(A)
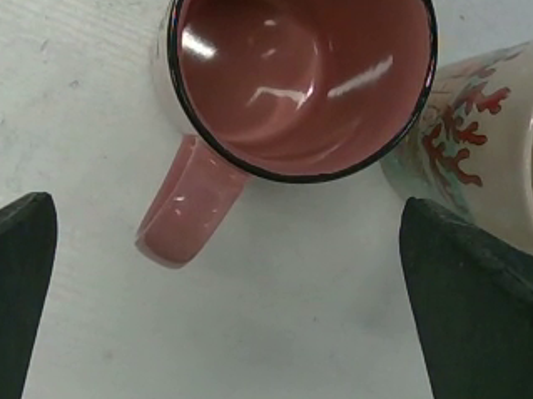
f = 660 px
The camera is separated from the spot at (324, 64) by 11.9 in.
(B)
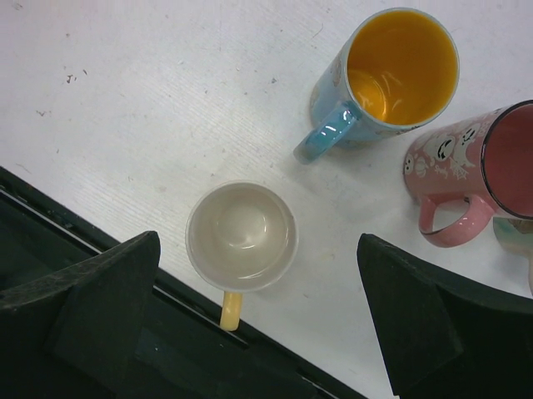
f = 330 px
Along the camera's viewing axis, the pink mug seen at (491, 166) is 12.7 in out.
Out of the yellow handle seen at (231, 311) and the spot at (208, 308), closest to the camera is the yellow handle seen at (231, 311).
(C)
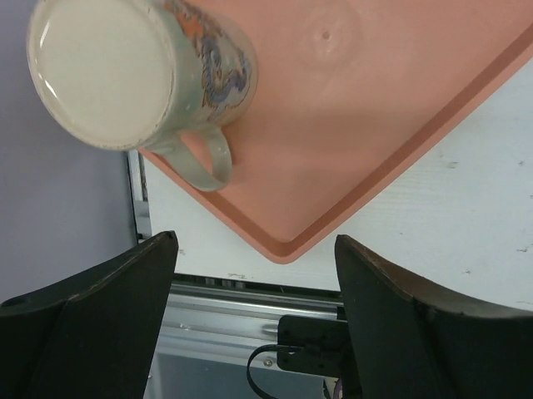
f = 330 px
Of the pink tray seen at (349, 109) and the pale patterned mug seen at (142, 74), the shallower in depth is the pale patterned mug.
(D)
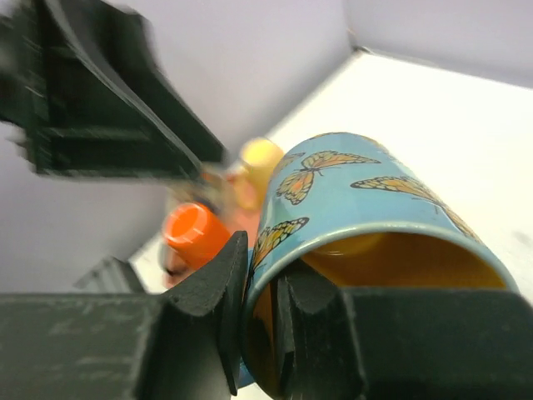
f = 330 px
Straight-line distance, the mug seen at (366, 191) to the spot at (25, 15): 6.6 in.
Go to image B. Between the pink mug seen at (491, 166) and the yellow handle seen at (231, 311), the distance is 11.3 in.
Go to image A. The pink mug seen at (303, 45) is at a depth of 12.1 in.
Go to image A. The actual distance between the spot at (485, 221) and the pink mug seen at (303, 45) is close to 4.9 in.
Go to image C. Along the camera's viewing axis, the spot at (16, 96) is 9.3 in out.
